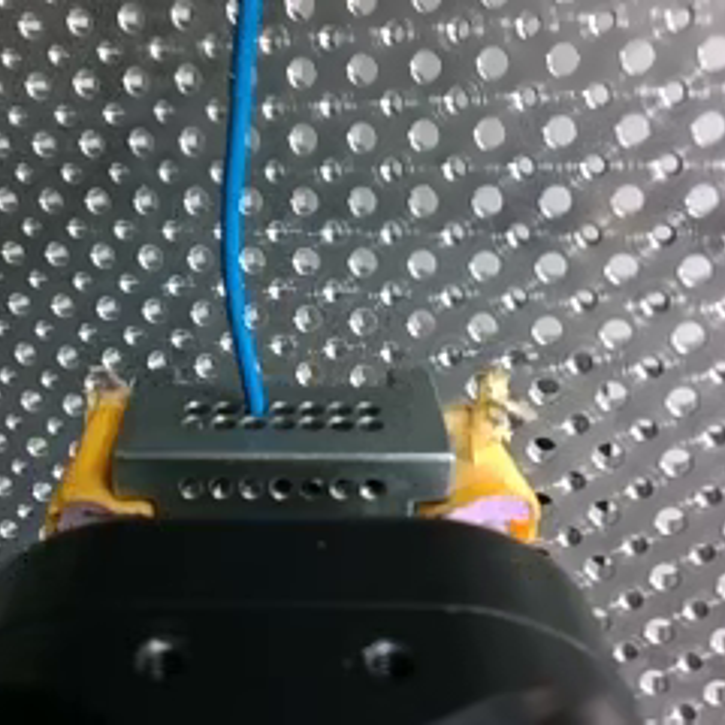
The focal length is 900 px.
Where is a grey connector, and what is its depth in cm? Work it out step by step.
Pixel: (246, 469)
Edges: (116, 442), (448, 442)
Apparent span = 448 − 116 = 332 px
True span ≈ 4.2 cm
Distance from the camera = focal length × true span / apparent span = 900 × 4.2 / 332 = 11.4 cm
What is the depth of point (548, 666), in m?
0.069
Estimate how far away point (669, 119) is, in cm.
25.7
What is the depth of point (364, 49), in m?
0.282
